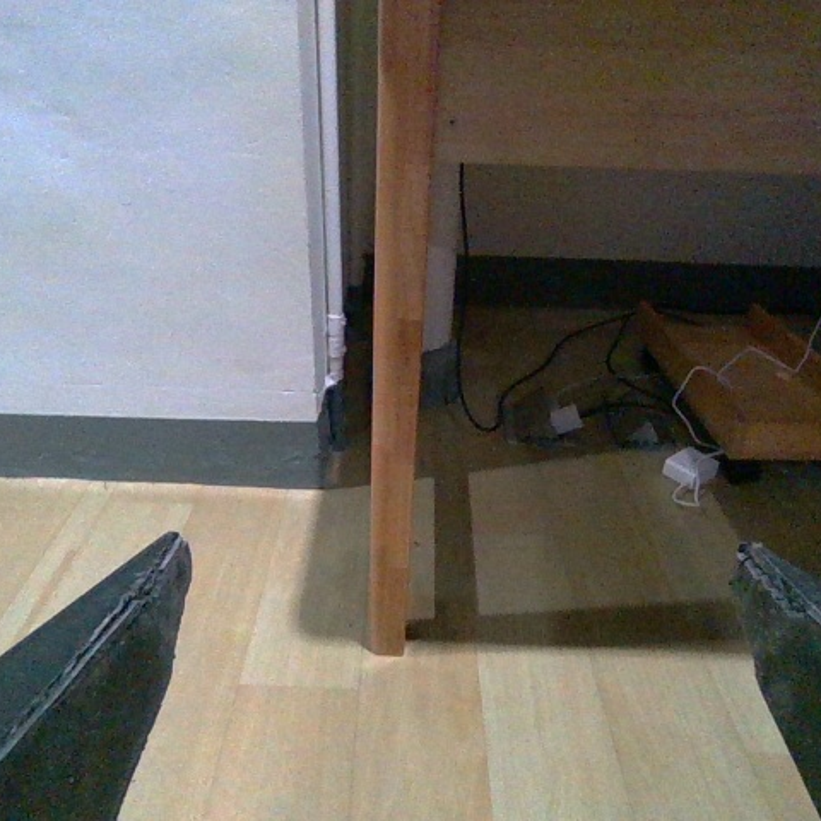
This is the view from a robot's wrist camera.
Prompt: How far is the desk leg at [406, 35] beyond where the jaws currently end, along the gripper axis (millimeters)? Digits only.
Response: 420

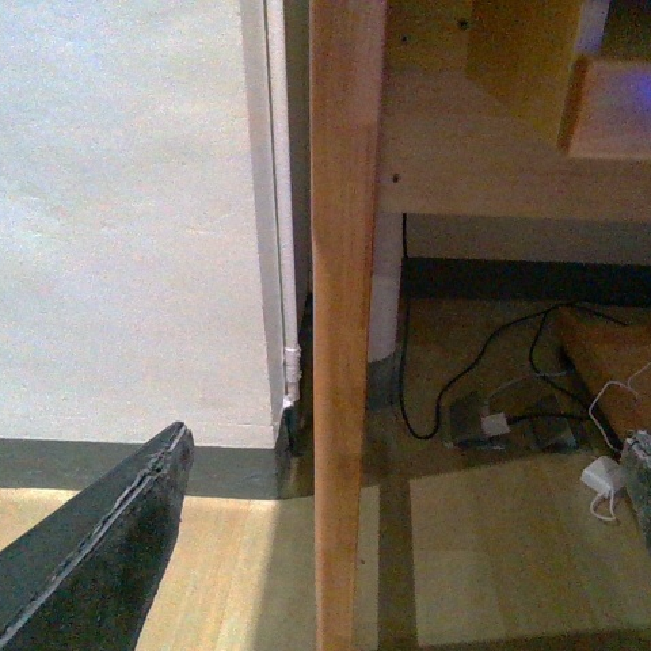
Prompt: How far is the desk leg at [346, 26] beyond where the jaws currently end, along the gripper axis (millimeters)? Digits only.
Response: 226

